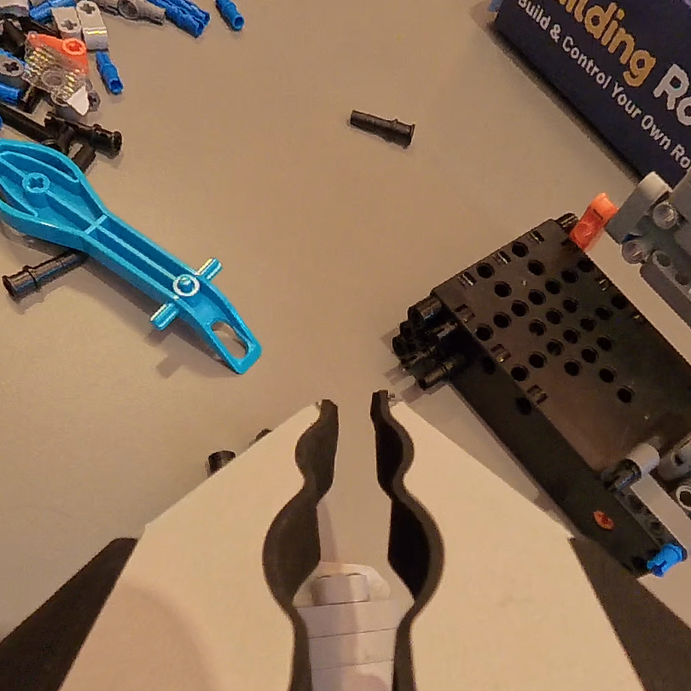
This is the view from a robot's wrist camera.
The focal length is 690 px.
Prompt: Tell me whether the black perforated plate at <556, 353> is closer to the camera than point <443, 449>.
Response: no

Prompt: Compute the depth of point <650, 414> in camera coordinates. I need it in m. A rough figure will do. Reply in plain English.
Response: Point <650, 414> sits about 0.20 meters away.

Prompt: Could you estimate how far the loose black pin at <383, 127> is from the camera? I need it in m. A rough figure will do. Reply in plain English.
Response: Approximately 0.27 meters.

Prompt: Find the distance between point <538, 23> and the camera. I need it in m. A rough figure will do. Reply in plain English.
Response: The depth is 0.30 meters.

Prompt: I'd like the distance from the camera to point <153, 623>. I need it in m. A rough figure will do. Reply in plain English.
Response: Around 0.08 meters.

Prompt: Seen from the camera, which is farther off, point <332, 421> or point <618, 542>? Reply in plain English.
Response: I'd go with point <618, 542>.

